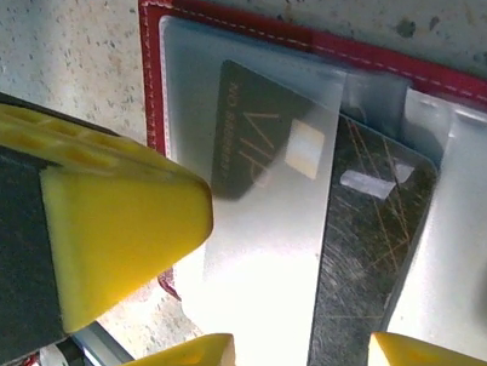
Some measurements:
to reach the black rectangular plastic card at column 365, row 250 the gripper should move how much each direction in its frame right 13 millimeters, up 16 millimeters, forward 14 millimeters
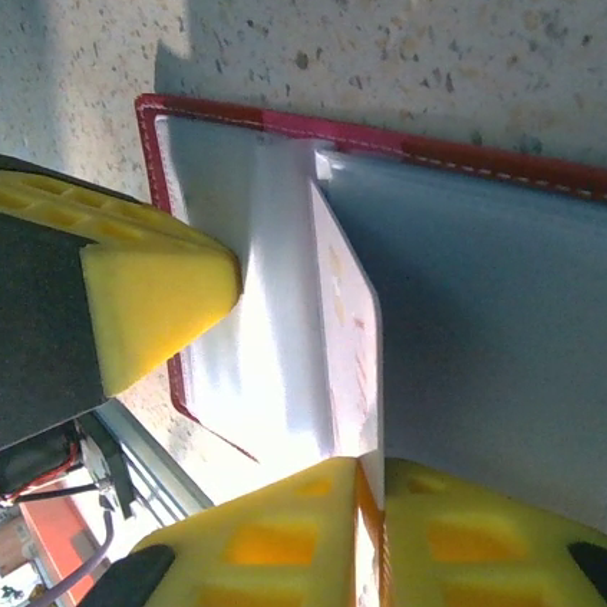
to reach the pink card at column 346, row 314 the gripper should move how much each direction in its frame left 4 millimeters, up 23 millimeters, forward 17 millimeters
